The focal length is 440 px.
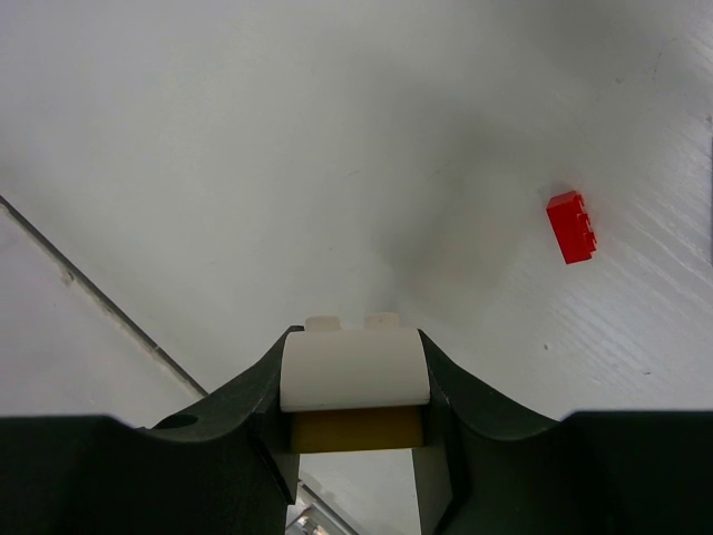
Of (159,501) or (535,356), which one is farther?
(535,356)

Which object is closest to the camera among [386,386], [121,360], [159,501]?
[159,501]

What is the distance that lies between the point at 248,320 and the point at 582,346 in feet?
0.663

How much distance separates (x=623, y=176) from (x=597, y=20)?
5.4 cm

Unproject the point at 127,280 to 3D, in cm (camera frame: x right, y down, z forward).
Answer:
(-18.9, 0.6, 34.7)

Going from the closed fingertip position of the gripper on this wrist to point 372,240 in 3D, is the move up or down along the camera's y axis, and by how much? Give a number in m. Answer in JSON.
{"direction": "up", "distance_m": 0.038}

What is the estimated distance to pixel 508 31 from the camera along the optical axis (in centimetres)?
15.9

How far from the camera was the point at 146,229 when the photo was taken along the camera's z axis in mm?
308

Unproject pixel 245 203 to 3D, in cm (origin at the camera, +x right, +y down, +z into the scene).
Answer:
(-6.9, -4.0, 25.4)

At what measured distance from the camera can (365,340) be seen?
0.104 meters

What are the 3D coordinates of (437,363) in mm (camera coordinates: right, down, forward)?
(18, 22, 107)

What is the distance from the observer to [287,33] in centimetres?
20.0

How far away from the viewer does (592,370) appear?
0.646 feet

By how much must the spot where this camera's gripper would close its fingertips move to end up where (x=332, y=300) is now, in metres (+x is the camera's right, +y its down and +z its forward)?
(-0.016, -0.006, 0.104)

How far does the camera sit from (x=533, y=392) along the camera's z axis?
0.216 metres

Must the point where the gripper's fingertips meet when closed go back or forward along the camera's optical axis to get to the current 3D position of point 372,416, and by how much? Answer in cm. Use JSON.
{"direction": "back", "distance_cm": 4.5}

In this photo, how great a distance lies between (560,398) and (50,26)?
14.38 inches

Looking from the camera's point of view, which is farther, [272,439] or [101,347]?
[101,347]

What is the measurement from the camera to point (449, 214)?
199 mm

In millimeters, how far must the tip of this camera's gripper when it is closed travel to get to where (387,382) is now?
51

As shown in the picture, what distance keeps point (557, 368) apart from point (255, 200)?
181 mm

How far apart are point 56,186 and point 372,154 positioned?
0.924 ft

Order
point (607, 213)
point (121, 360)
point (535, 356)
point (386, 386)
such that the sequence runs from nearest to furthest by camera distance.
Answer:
point (386, 386) → point (607, 213) → point (535, 356) → point (121, 360)

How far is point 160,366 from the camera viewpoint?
36.9 cm

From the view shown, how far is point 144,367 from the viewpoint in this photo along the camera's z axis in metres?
0.382

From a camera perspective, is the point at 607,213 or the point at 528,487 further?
the point at 607,213

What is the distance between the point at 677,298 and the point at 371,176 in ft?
0.450
